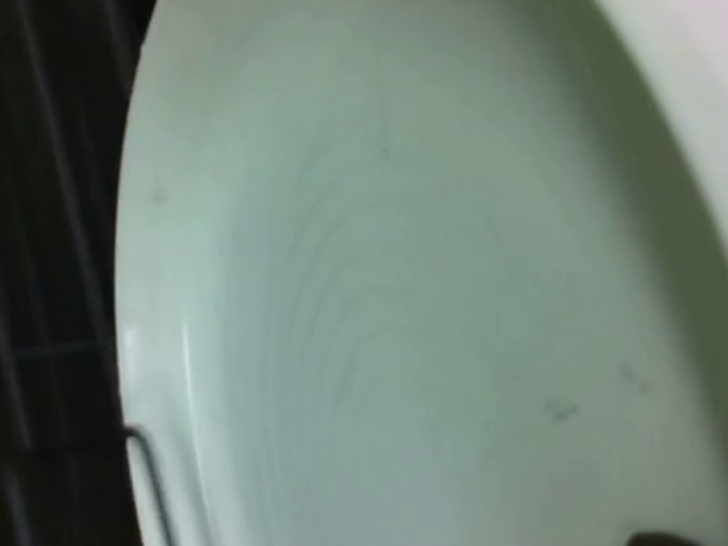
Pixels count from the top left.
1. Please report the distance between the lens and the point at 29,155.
12.9 in.
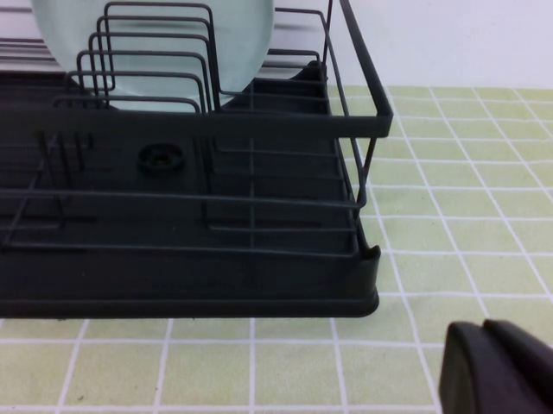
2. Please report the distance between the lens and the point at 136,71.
17.5 in.
